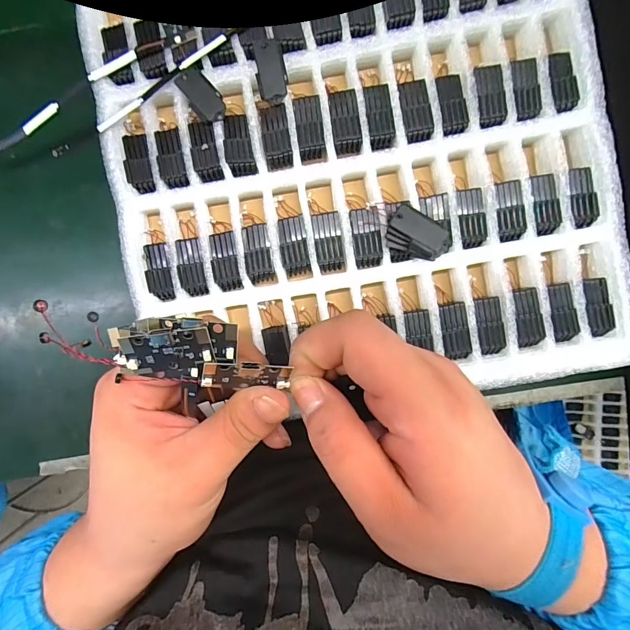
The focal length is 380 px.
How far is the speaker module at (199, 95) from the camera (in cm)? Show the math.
Edges: (181, 71), (221, 119)
True span ≈ 4.4 cm
Apparent span = √((221 - 181)² + (119 - 71)²) = 62 px
Distance from the camera = focal length · true span / apparent span = 380 · 4.4 / 62 = 27.0 cm
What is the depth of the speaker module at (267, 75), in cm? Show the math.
Edges: (266, 39), (275, 104)
True span ≈ 4.6 cm
Apparent span = √((275 - 266)² + (104 - 39)²) = 66 px
Distance from the camera = focal length · true span / apparent span = 380 · 4.6 / 66 = 26.5 cm
